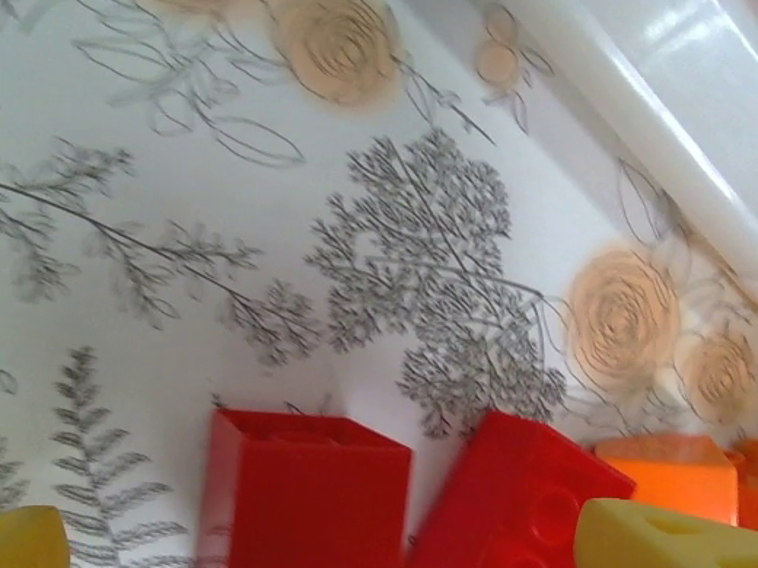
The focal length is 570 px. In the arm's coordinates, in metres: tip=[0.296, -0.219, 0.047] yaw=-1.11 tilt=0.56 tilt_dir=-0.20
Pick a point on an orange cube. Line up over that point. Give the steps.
Orange cube: pixel (681, 472)
Going straight down, the gripper lands at: (315, 522)
Offset right in the picture ~ 0.095 m
Offset up in the picture ~ -0.005 m, ignoring height (the point only appears above the landing spot because of the viewpoint)
Picture right, in the arm's axes = (cos(yaw), sin(yaw)) = (cos(-1.11), sin(-1.11)) = (0.445, -0.896)
Picture up, in the arm's axes = (-sin(yaw), cos(yaw)) = (0.896, 0.445)
Move = offset right * picture right + offset up * picture up = 0.095 * (0.445, -0.896) + (-0.005) * (0.896, 0.445) = (0.038, -0.087) m
Target = tip + move = (0.296, -0.219) + (0.038, -0.087) = (0.334, -0.306) m
Length of the move = sqrt(0.038**2 + (-0.087)**2) = 0.095 m
Lined up before moving (within 0.02 m)? 0.095 >= 0.02, so no
